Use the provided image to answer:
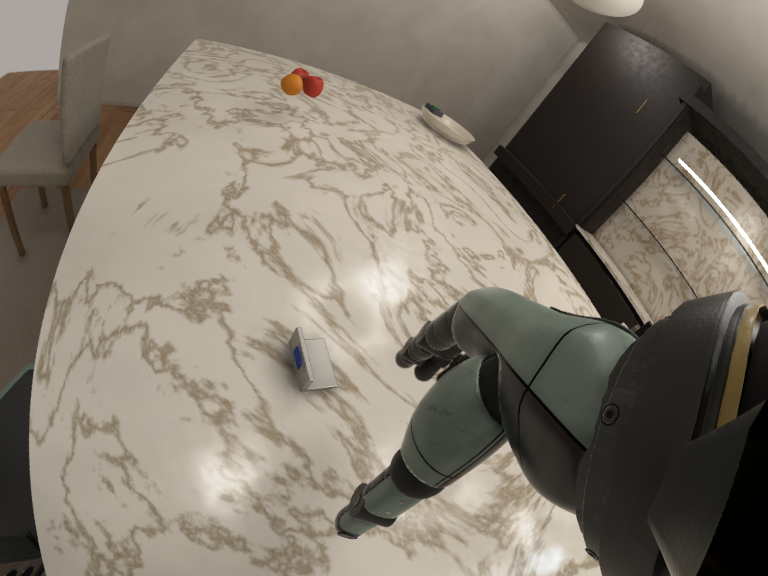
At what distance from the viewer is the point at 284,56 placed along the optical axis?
2.124 metres

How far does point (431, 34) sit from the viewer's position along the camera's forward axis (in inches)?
91.15

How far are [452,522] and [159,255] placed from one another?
0.529 metres

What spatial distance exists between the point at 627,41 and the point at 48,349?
3.376 metres

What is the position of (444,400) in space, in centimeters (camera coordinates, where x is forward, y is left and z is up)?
(8.7, -1.7, -3.3)

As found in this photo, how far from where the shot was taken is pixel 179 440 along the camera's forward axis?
24.9cm

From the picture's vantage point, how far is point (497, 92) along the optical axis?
3.058 metres

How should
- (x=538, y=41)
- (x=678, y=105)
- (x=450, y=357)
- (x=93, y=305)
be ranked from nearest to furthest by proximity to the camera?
(x=450, y=357) < (x=93, y=305) < (x=678, y=105) < (x=538, y=41)

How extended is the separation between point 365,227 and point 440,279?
7.47 inches

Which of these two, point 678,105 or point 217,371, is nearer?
point 217,371

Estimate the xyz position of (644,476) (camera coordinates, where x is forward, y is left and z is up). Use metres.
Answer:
(0.028, -0.035, -0.026)

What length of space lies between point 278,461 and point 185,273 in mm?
266

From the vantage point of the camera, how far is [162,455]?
0.229 meters

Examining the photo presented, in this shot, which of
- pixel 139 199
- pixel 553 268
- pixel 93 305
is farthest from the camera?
pixel 553 268

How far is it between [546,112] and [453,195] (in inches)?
81.28

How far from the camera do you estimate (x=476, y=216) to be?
102.3cm

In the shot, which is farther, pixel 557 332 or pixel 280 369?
pixel 280 369

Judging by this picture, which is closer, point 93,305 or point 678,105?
point 93,305

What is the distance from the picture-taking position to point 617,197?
1835mm

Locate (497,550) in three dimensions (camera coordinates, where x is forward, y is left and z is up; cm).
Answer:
(32.0, -15.9, -36.9)

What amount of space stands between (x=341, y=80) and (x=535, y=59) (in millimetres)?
2830

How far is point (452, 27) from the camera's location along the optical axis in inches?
89.99

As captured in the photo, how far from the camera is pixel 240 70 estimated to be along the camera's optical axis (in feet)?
3.063
